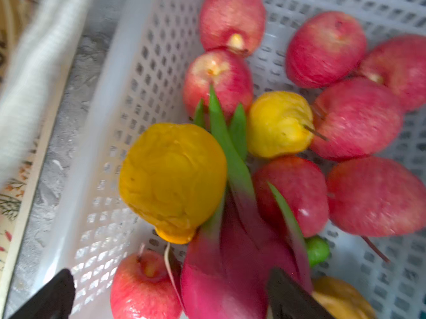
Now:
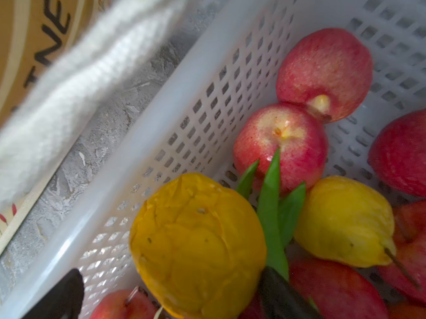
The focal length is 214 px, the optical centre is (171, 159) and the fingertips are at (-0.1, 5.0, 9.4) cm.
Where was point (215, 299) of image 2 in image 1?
[192, 197]
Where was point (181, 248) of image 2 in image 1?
[155, 171]
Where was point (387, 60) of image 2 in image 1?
out of view
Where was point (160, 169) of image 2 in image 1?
[127, 131]
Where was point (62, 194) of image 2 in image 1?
[51, 203]
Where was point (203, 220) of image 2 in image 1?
[168, 149]
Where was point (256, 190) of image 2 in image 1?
[207, 122]
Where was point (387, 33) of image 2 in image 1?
out of view
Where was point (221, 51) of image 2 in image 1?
[143, 19]
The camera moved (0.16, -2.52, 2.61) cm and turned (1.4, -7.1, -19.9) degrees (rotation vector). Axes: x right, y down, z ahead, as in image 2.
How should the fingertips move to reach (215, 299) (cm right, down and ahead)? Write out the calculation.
In image 1: (192, 197)
Lens distortion: small
Without the rotation = (192, 197) rotated by (-1.4, 7.1, 19.9) degrees = (203, 213)
Shift in y = 213 - 299 = -86 px
Pixels from centre = 213 - 159 = 54 px
Depth = (focal length * move down - pixels from centre * move ahead) / shift = (214 * (-2.52) - 54 * 2.61) / (-86) = (-539.28 - 140.94) / (-86) = -680.22 / (-86) = 7.9 cm
Right of the camera ~ 1.7 cm
Down from the camera ~ 4.9 cm
Offset = (right, down, depth) - fingertips = (1.7, 4.9, 7.9) - (-0.1, 5.0, 9.4) = (1.8, -0.1, -1.5) cm
Between the fingers? yes
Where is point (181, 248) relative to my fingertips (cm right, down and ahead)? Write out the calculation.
In image 1: (155, 171)
Lens distortion: small
Without the rotation = (155, 171) rotated by (-1.4, 7.1, 19.9) degrees = (177, 175)
Shift in y = 175 - 248 = -73 px
Pixels from centre = 175 - 159 = 16 px
Depth = (focal length * move down - pixels from centre * move ahead) / shift = (214 * (-2.52) - 16 * 2.61) / (-73) = (-539.28 - 41.76) / (-73) = -581.04 / (-73) = 8.0 cm
Right of the camera ~ 0.4 cm
Down from the camera ~ 3.1 cm
Offset = (right, down, depth) - fingertips = (0.4, 3.1, 8.0) - (-0.1, 5.0, 9.4) = (0.5, -1.9, -1.4) cm
Between the fingers? no
